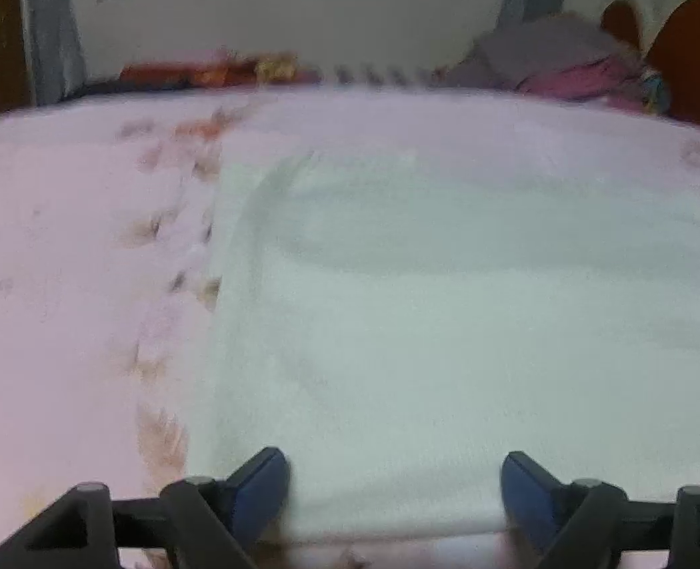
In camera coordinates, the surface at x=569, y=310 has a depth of 24.1 cm.
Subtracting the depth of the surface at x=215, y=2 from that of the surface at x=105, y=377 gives -148.2 cm.
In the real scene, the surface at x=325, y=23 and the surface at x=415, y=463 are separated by 196.7 cm, point to point.
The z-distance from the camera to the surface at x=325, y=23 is 178.4 cm.
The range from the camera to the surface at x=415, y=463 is 16.5 cm.
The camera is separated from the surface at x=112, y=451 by 16.6 cm.
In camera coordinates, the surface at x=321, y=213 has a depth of 30.7 cm.
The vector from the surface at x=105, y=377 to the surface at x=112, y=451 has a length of 4.1 cm.
